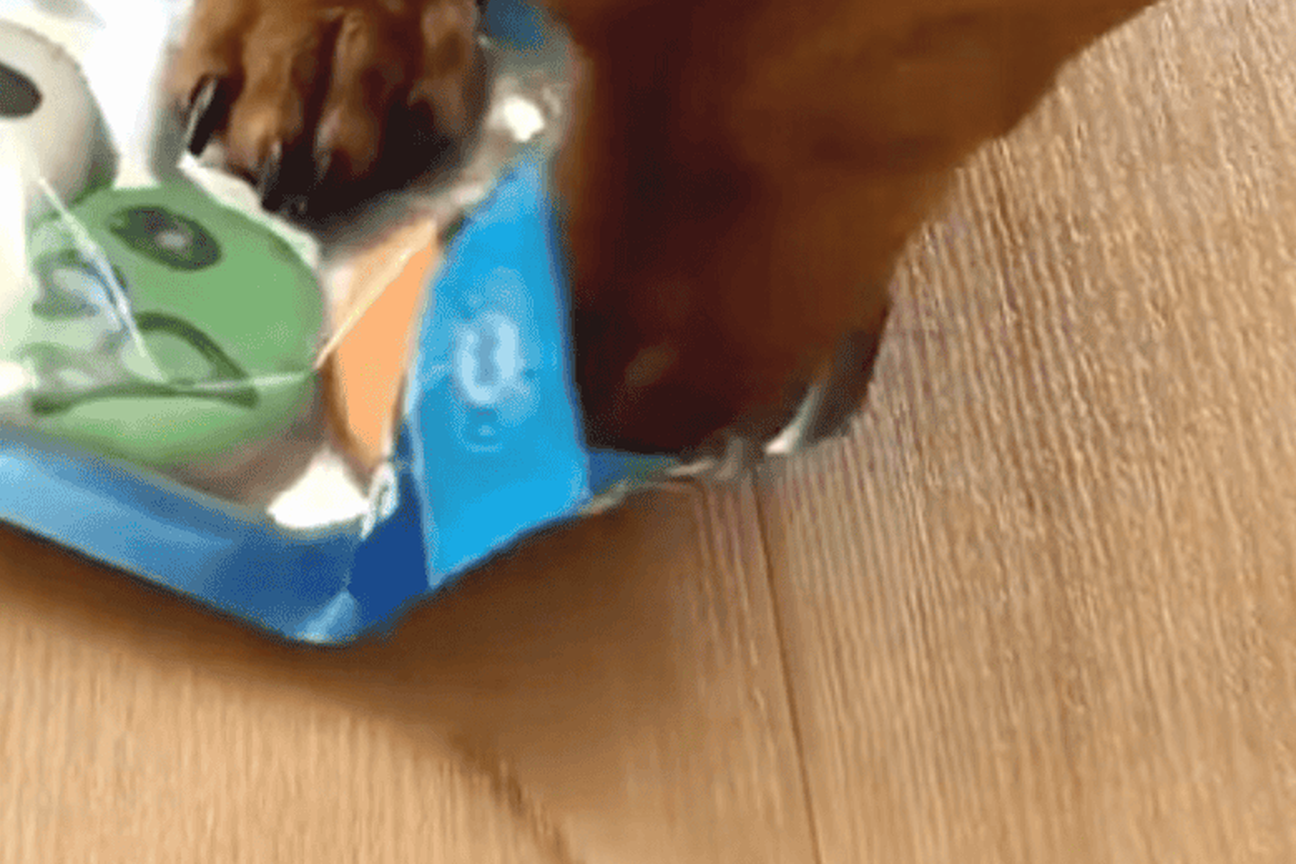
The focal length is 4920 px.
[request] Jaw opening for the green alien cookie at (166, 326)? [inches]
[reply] 1.5 in, roughly.
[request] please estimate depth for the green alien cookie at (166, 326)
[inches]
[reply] Approximately 25.1 in.
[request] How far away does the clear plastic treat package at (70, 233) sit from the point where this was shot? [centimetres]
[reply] Approximately 64.7 cm.
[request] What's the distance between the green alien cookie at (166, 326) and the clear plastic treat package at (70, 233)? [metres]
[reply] My estimate is 0.019 m.
